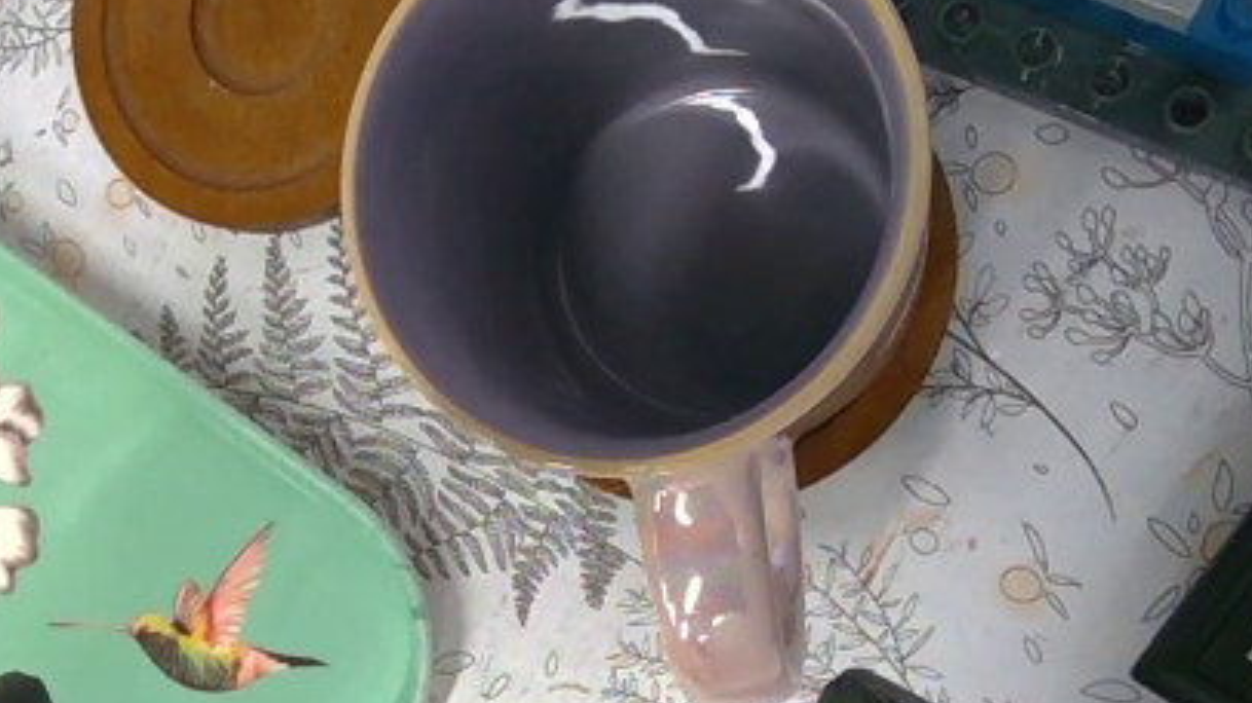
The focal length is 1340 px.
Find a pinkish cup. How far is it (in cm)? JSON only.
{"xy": [633, 161], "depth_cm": 29.7}
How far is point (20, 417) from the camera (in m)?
0.376
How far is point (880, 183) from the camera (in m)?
0.280
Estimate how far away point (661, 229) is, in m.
0.299
